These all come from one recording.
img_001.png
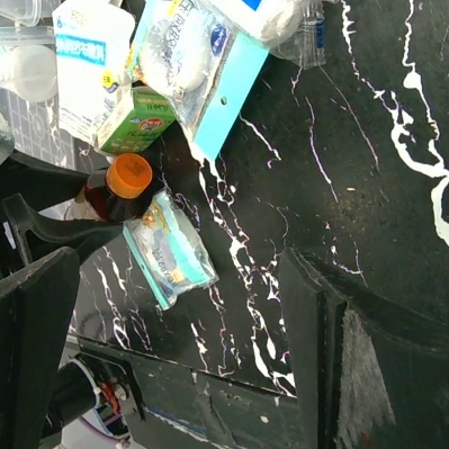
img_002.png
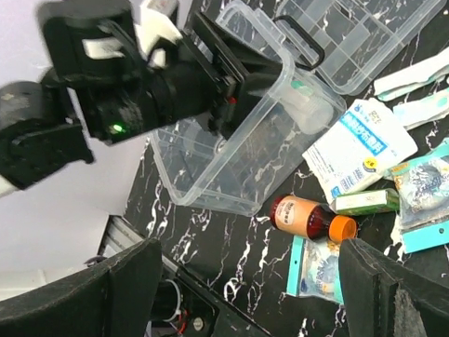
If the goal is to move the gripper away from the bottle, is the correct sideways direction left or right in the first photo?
right
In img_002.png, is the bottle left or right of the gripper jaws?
right
